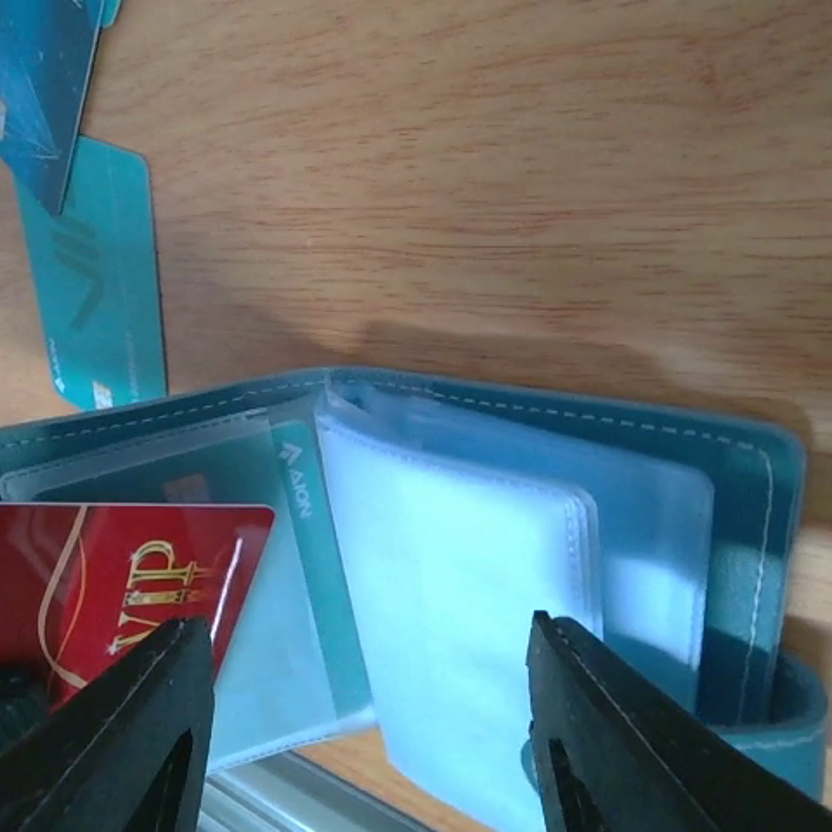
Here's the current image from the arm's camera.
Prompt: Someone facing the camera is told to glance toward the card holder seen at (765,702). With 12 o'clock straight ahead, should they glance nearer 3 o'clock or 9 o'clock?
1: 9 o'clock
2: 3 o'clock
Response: 1

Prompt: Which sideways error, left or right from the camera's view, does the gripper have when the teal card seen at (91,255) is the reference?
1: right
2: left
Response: 1

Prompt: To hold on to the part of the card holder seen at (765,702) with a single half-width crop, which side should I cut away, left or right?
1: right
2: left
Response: 2

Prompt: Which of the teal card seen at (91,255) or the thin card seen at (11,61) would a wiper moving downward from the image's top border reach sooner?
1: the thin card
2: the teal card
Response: 1

